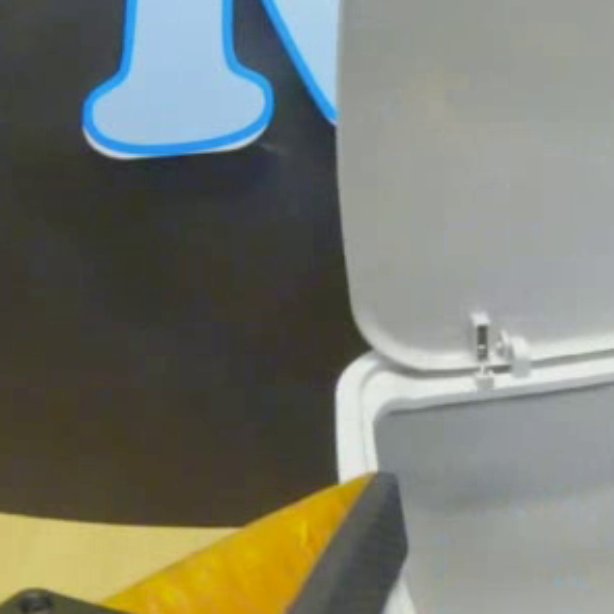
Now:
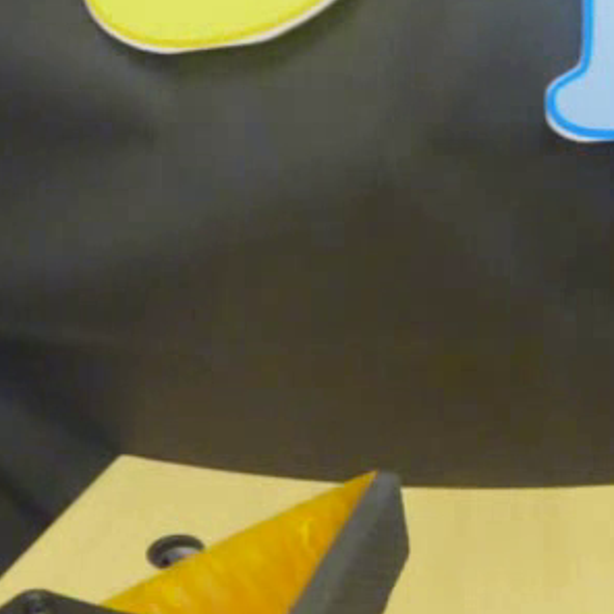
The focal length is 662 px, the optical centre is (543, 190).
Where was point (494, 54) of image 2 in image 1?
[53, 64]
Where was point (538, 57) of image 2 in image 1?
[90, 64]
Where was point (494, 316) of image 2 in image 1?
[68, 355]
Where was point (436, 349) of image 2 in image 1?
[25, 389]
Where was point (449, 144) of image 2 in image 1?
[4, 164]
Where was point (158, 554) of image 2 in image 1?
out of view
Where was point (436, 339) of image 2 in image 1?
[22, 378]
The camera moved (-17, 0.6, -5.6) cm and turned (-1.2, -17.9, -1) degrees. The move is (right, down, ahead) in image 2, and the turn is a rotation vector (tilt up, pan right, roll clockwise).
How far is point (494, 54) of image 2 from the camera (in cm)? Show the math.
In image 1: (53, 64)
Lens distortion: too large to triangulate
Estimated depth ≈ 47.5 cm
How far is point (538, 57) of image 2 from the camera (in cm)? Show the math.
In image 1: (90, 64)
Lens distortion: too large to triangulate
Estimated depth ≈ 47.6 cm
